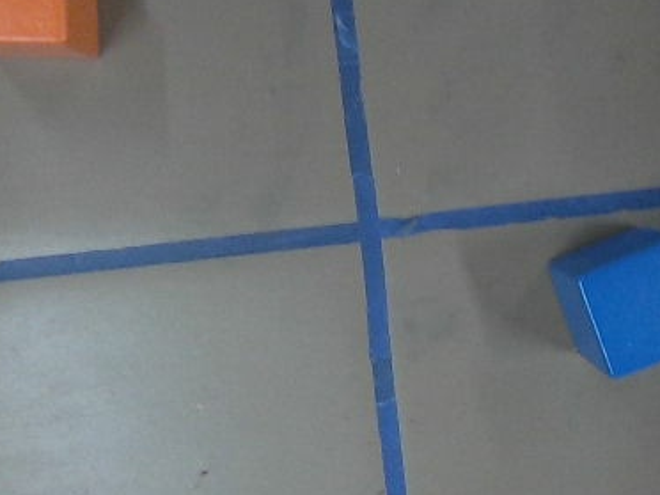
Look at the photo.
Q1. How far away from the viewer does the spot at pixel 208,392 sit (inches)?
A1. 15.7 inches

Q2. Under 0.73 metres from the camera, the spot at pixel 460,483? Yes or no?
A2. yes

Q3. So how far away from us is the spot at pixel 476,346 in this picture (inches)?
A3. 15.6 inches

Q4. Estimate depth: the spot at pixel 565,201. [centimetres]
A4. 38.9 centimetres

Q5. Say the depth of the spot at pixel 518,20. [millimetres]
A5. 381 millimetres

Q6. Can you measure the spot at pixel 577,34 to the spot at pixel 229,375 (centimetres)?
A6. 22.7 centimetres

